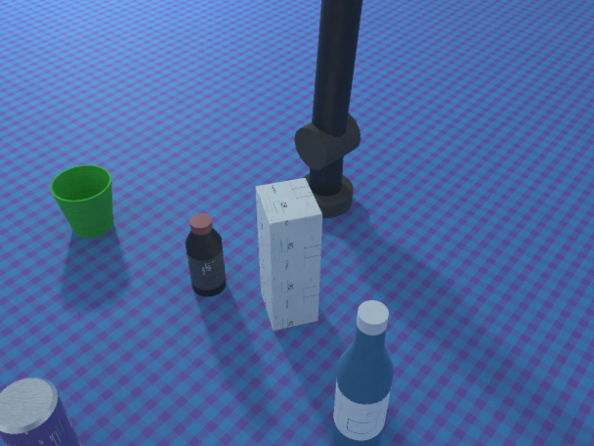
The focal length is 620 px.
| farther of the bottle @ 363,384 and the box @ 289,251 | box |
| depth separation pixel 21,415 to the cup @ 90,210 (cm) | 32.0 |
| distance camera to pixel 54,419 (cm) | 65.5 |
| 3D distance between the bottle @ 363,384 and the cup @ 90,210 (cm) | 53.6 |
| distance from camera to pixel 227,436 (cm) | 75.6 |
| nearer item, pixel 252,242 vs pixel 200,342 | pixel 200,342 |
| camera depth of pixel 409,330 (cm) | 87.5 |
